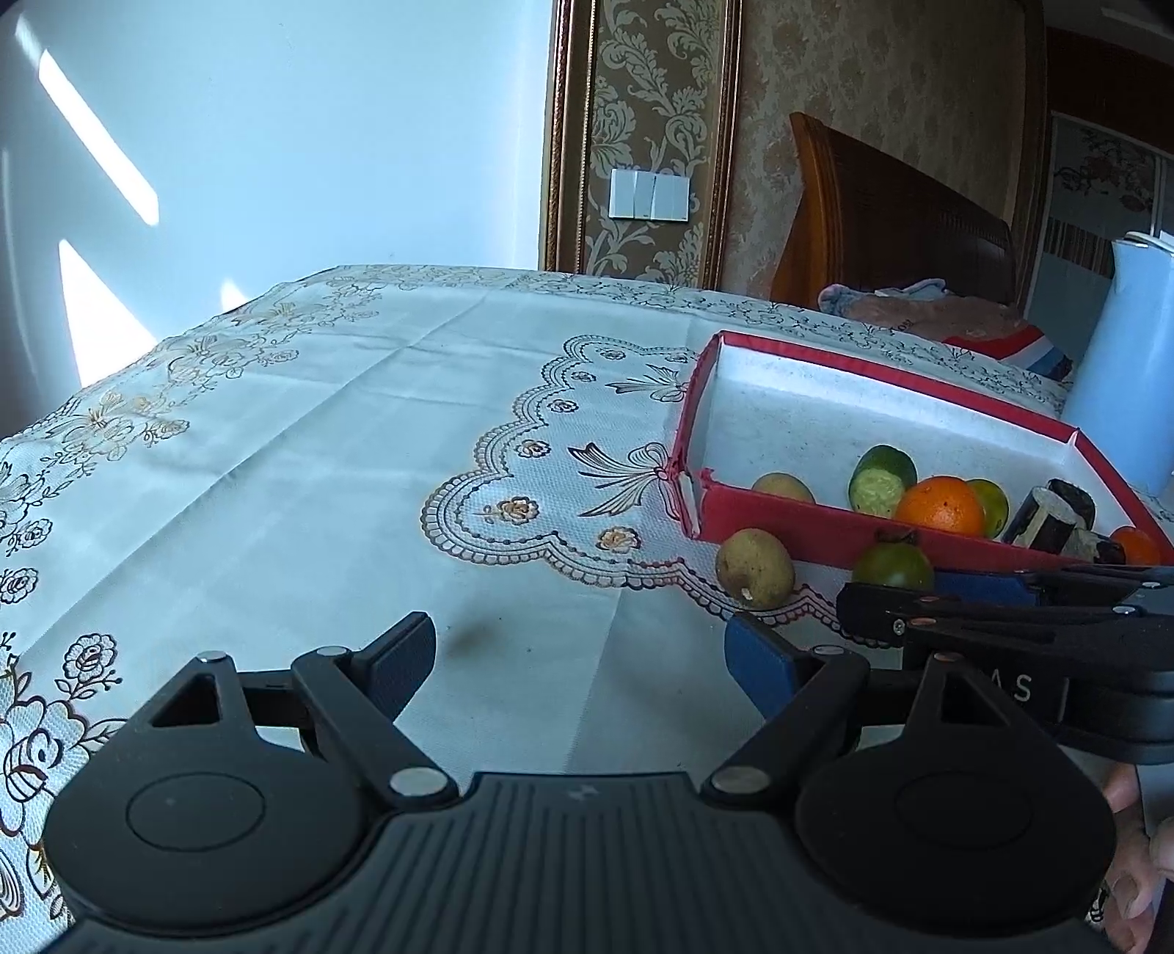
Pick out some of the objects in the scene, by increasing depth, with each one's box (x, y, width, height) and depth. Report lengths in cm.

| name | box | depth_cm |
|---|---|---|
| green fruit | [852, 543, 82, 48] | 17.5 |
| green fruit | [715, 528, 80, 83] | 18.5 |
| orange fruit | [893, 476, 93, 61] | 19.2 |
| green fruit | [967, 478, 42, 61] | 21.5 |
| green fruit | [751, 473, 64, 30] | 21.8 |
| green cucumber | [847, 445, 70, 73] | 22.6 |
| white lace tablecloth | [0, 266, 1063, 686] | 26.1 |
| red white box | [670, 331, 504, 241] | 33.8 |
| white light switch | [609, 169, 27, 50] | 84.7 |
| white light switch | [634, 171, 23, 48] | 86.6 |
| white light switch | [651, 173, 39, 49] | 91.0 |
| brown wooden headboard | [771, 112, 245, 196] | 113.2 |

